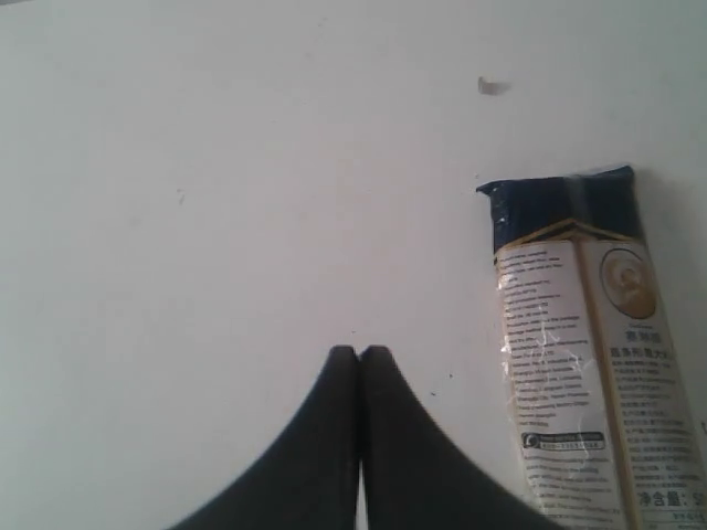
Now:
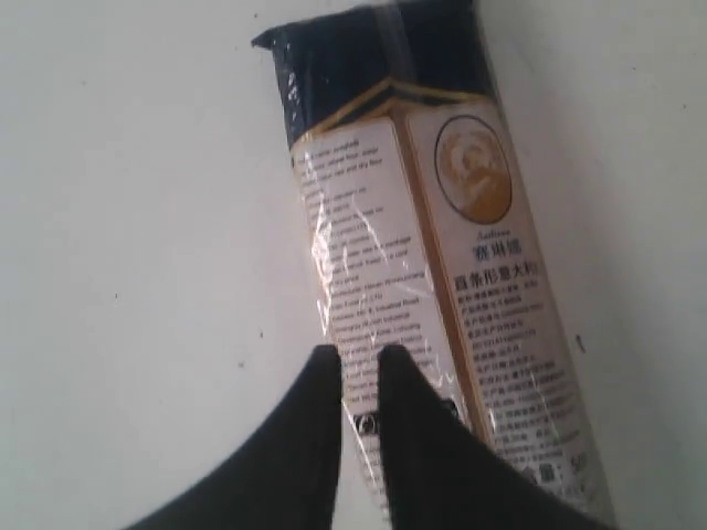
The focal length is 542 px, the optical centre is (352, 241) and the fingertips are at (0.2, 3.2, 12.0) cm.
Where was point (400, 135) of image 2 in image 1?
[576, 252]
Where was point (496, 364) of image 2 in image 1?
[638, 412]
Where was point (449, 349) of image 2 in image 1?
[602, 395]
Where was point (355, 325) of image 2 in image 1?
[529, 371]
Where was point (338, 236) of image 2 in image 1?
[524, 309]
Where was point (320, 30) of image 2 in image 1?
[528, 185]
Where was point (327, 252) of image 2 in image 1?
[515, 319]
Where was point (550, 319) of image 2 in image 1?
[680, 393]
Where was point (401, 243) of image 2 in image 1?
[572, 319]
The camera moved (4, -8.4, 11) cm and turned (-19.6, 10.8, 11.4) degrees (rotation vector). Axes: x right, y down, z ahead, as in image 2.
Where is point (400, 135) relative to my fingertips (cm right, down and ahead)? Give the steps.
Match in image 1: (576, 252)
Lens distortion: small
With the camera's turn undone = (576, 252) rotated by (19.6, -10.8, -11.4) degrees = (453, 30)
Disparity in y = 30 - 135 = -105 px
Pixels from centre = 30 - 241 = -211 px
Depth = (focal length * move down - pixels from centre * move ahead) / disparity = (542 * (-8.4) - (-211) * 11) / (-105) = (-4552.8 - (-2321)) / (-105) = -2231.8 / (-105) = 21.3 cm
Right of the camera = (x - centre x) * depth / focal length = (400 - 352) * 21.3 / 542 = 1.9 cm
Down from the camera = (y - centre y) * depth / focal length = (135 - 241) * 21.3 / 542 = -4.2 cm
From the fingertips = (right, down, depth) - fingertips = (1.9, -4.2, 21.3) - (0.2, 3.2, 12.0) = (1.7, -7.4, 9.3) cm
If I closed now, would that point be between the fingertips? no
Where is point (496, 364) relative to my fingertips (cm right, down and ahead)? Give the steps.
Match in image 1: (638, 412)
Lens distortion: small
With the camera's turn undone = (638, 412) rotated by (19.6, -10.8, -11.4) degrees = (519, 173)
Disparity in y = 173 - 364 = -191 px
Pixels from centre = 173 - 241 = -68 px
Depth = (focal length * move down - pixels from centre * move ahead) / disparity = (542 * (-8.4) - (-68) * 11) / (-191) = (-4552.8 - (-748)) / (-191) = -3804.8 / (-191) = 19.9 cm
Right of the camera = (x - centre x) * depth / focal length = (496 - 352) * 19.9 / 542 = 5.3 cm
Down from the camera = (y - centre y) * depth / focal length = (364 - 241) * 19.9 / 542 = 4.5 cm
From the fingertips = (right, down, depth) - fingertips = (5.3, 4.5, 19.9) - (0.2, 3.2, 12.0) = (5.1, 1.3, 7.9) cm
If I closed now, would that point be between the fingertips? no
